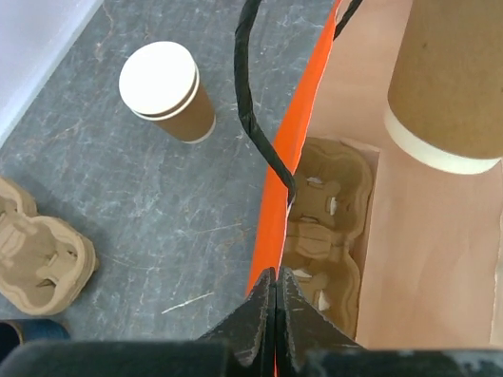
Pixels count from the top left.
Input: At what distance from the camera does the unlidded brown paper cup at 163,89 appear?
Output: 0.396 m
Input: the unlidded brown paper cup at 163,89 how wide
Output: 0.078 m
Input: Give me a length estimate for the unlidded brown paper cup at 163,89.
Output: 0.112 m
